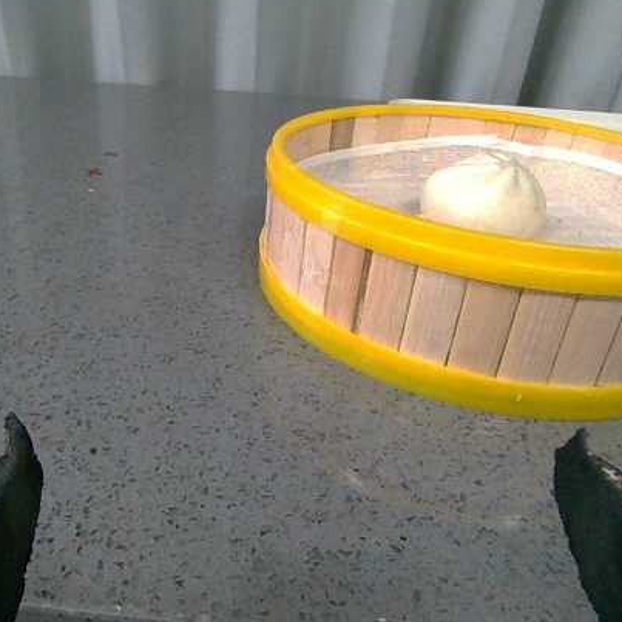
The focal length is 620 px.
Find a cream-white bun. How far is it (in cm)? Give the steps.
Location: (486, 192)
Endpoints: (429, 179), (546, 203)
Size in the image = sqrt((546 - 429)^2 + (203 - 179)^2) = 119 px
True size ≈ 5.6 cm
Depth = focal length * true size / size in the image = 620 * 5.6 / 119 = 29.2 cm
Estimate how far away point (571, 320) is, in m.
0.208
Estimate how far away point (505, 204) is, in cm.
27.9
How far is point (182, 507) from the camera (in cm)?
18.5
